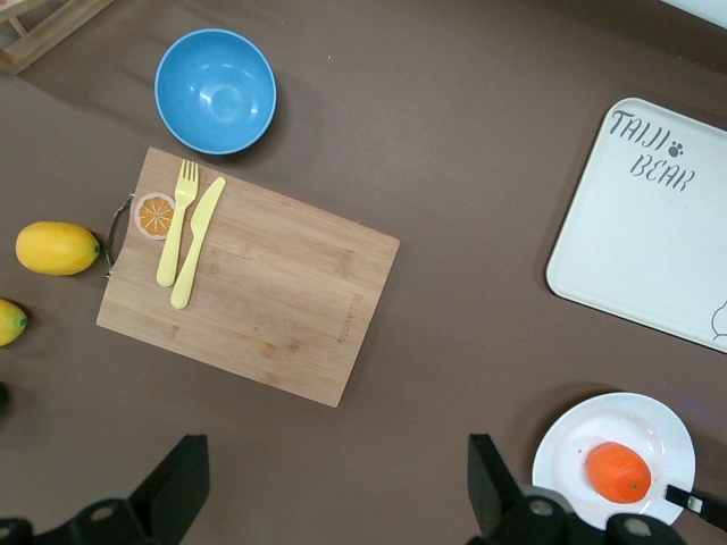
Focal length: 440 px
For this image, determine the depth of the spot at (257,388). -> It's roughly 587 mm from the lens.
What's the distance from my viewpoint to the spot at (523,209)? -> Maybe 569 mm.
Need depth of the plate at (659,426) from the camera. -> It's roughly 599 mm from the lens.
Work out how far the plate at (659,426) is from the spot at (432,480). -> Close to 321 mm.
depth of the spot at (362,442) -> The depth is 601 mm.
